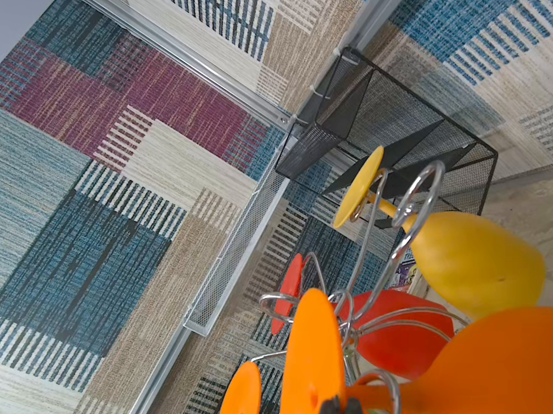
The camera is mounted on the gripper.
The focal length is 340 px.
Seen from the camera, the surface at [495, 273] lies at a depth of 9in.
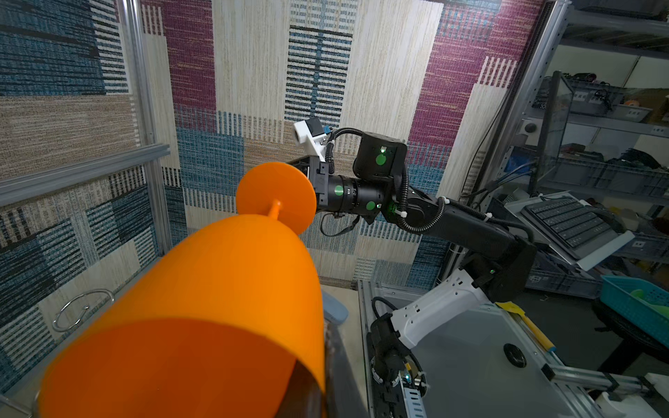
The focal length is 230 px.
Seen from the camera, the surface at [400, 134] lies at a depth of 26in.
